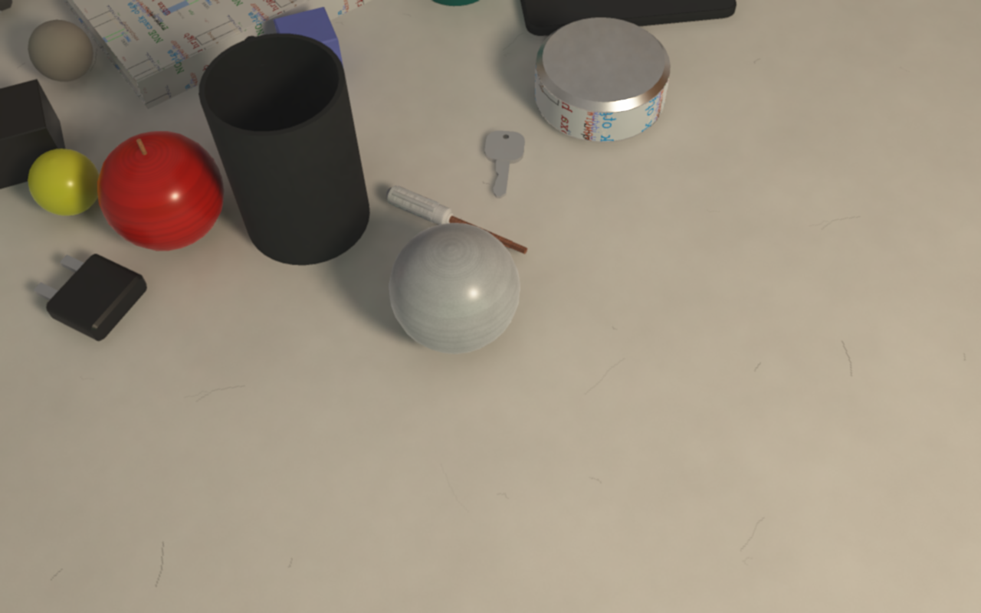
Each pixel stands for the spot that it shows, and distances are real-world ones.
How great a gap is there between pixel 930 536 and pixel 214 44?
517 millimetres

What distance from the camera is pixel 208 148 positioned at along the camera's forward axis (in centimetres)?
62.3

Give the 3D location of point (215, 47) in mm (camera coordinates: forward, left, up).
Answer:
(643, 182, 171)

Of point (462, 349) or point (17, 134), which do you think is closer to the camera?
point (462, 349)

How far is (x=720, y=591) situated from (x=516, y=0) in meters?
0.436

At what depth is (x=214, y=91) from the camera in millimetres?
515

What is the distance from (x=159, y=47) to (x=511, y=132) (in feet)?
0.786

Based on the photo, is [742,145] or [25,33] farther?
[25,33]

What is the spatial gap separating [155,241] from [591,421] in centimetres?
26.1

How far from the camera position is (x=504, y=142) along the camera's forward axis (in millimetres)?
617

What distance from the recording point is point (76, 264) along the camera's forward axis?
0.562 metres

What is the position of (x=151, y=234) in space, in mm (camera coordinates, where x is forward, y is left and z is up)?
(540, 188, 40)

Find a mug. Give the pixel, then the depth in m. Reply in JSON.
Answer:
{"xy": [295, 166], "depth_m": 0.502}

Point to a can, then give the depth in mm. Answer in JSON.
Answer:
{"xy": [602, 80], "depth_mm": 602}

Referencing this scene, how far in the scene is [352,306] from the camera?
21.83 inches

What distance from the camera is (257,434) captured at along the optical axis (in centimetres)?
51.0

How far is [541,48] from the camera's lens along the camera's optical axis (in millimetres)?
622

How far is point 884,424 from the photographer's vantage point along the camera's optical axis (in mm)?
508
